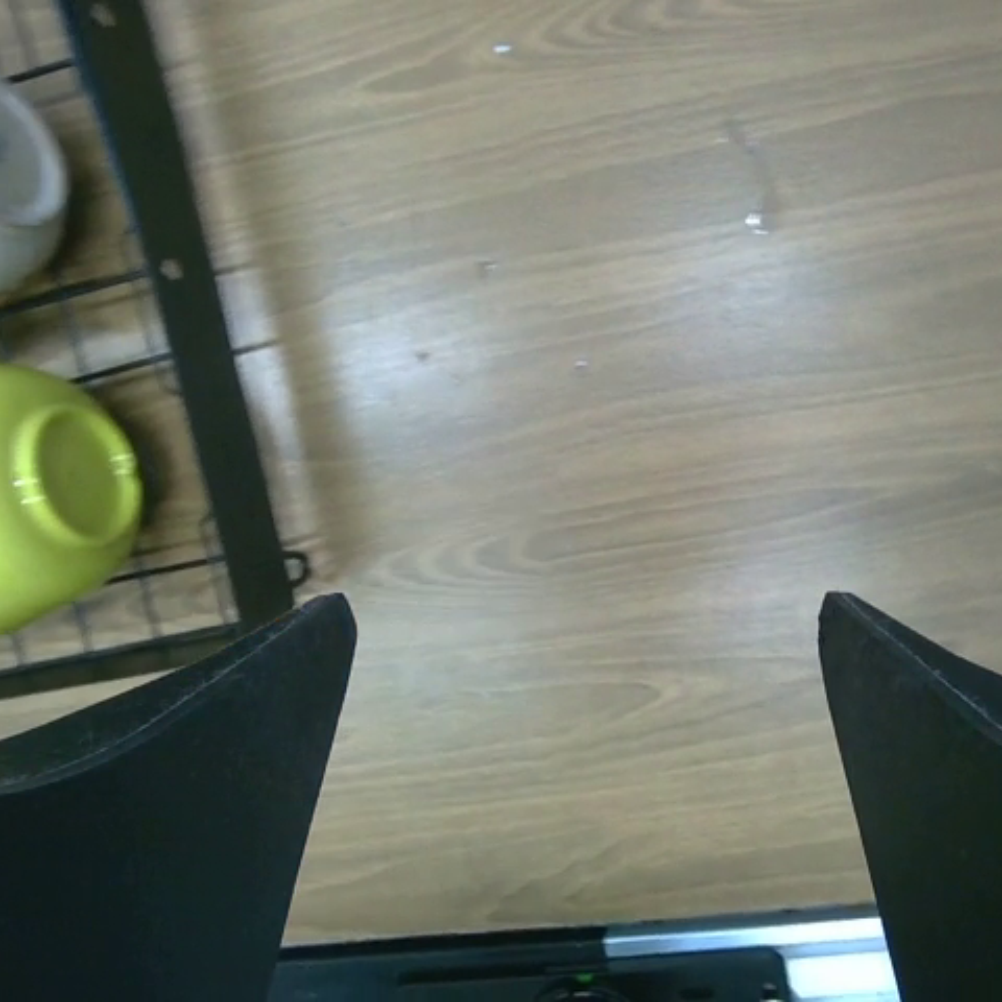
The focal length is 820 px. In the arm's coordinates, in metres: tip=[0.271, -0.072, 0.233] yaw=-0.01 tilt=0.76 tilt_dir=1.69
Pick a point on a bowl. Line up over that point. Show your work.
Bowl: pixel (40, 485)
Going straight down, the gripper lands at: (657, 490)
Gap right in the picture ≈ -0.221 m
Gap up in the picture ≈ 0.010 m
Picture right, in the arm's axes = (cos(yaw), sin(yaw)) = (cos(-0.01), sin(-0.01)) = (1.000, -0.010)
Picture up, in the arm's axes = (-sin(yaw), cos(yaw)) = (0.010, 1.000)
Move = gap right × picture right + gap up × picture up = -0.221 × (1.000, -0.010) + 0.010 × (0.010, 1.000) = (-0.221, 0.012) m
New position = tip + move = (0.271, -0.072) + (-0.221, 0.012) = (0.050, -0.060) m
Distance to move = √((-0.221)² + 0.012²) = 0.221 m
Lined up already (within 0.02 m)? 0.221 ≥ 0.02, so no
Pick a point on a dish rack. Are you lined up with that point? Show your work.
Dish rack: pixel (124, 314)
Going straight down, the gripper lands at: (657, 490)
Gap right in the picture ≈ -0.247 m
Gap up in the picture ≈ 0.082 m
Picture right, in the arm's axes = (cos(yaw), sin(yaw)) = (cos(-0.01), sin(-0.01)) = (1.000, -0.010)
Picture up, in the arm's axes = (-sin(yaw), cos(yaw)) = (0.010, 1.000)
Move = gap right × picture right + gap up × picture up = -0.247 × (1.000, -0.010) + 0.082 × (0.010, 1.000) = (-0.246, 0.084) m
New position = tip + move = (0.271, -0.072) + (-0.246, 0.084) = (0.025, 0.012) m
Distance to move = √((-0.246)² + 0.084²) = 0.260 m
Lined up (within 0.02 m)? 0.260 ≥ 0.02, so no
